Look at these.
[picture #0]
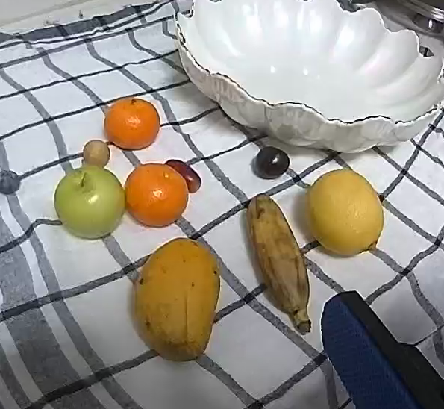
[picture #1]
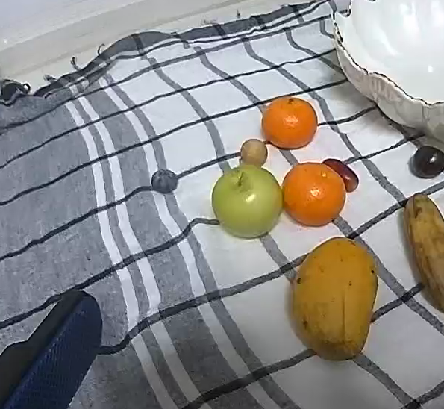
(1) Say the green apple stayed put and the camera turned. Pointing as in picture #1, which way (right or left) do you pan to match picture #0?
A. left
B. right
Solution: B.
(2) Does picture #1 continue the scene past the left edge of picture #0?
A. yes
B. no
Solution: A.
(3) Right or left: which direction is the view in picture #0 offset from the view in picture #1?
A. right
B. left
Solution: A.
